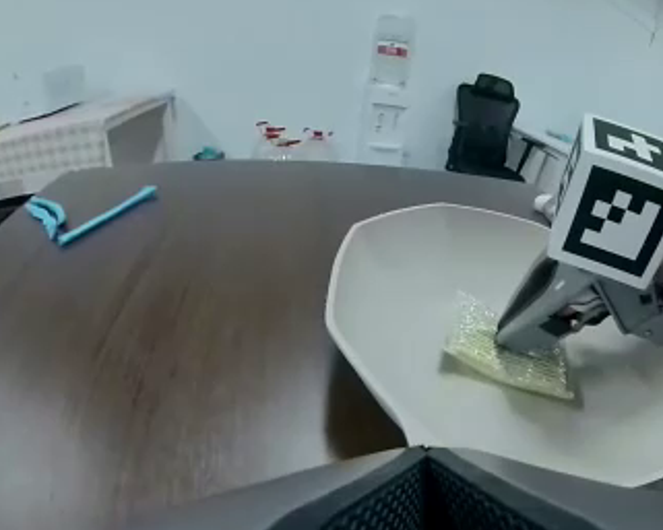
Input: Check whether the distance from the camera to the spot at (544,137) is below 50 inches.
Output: no
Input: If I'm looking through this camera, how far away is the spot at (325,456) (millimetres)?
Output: approximately 202 millimetres
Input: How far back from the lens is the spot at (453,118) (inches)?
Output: approximately 96.5 inches
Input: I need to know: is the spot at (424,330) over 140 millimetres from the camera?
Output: yes
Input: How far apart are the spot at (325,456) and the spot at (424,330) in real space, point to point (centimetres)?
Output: approximately 14.7 centimetres
